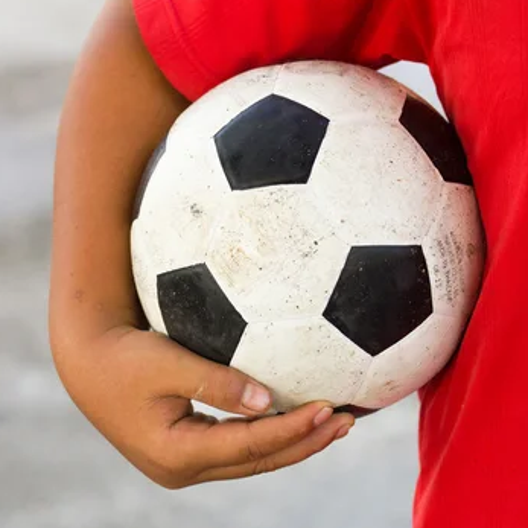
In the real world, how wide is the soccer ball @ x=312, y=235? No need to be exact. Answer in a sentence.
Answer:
In reality, the soccer ball @ x=312, y=235 is 0.2 m wide.
